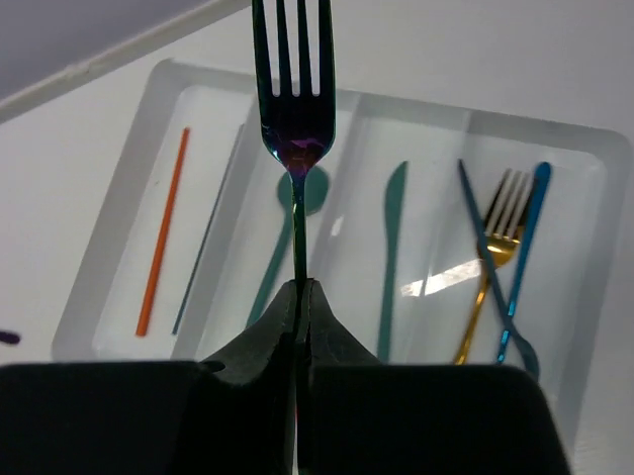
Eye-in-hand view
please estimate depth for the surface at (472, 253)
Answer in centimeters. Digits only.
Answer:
28.1
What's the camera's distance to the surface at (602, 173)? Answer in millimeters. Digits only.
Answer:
271
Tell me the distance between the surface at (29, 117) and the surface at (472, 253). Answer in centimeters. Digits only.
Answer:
46.3
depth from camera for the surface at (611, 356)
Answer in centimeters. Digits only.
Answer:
25.2
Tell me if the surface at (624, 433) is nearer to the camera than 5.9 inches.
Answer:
no
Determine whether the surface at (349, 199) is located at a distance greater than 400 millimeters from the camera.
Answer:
no
